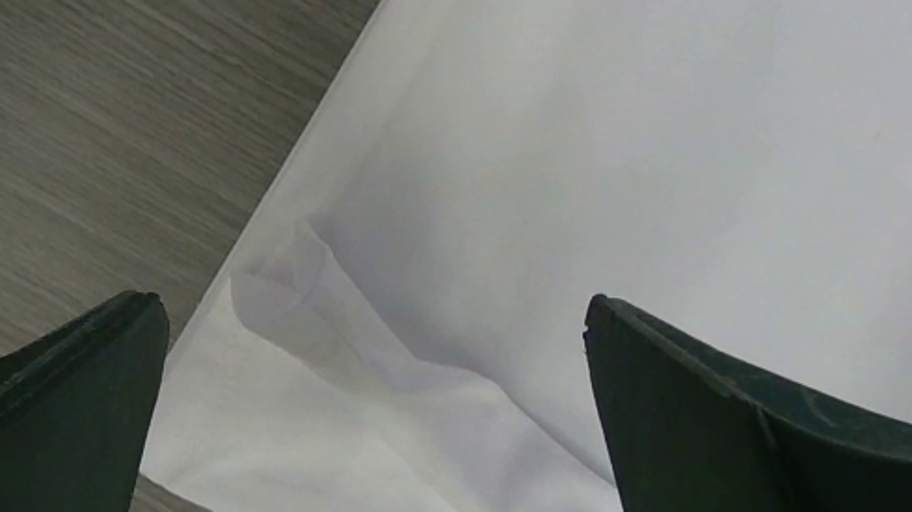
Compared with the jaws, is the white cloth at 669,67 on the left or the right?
Relative to my fingers, the white cloth at 669,67 is on my right.
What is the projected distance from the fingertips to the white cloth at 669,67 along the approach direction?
The gripper's remaining advance to be level with the white cloth at 669,67 is 102 millimetres.
